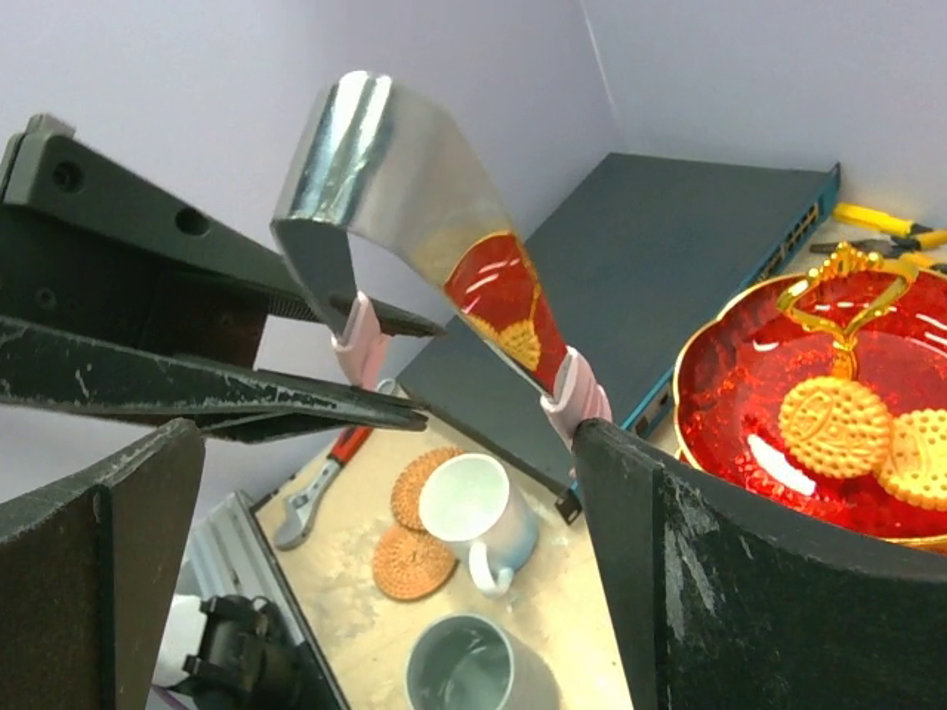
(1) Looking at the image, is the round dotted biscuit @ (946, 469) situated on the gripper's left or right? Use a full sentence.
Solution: Measured against the claw, the round dotted biscuit @ (946, 469) lies right.
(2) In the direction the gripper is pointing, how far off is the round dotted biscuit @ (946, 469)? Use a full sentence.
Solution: The forward offset of the round dotted biscuit @ (946, 469) from the gripper's fingertips along the tool axis is 5.5 centimeters.
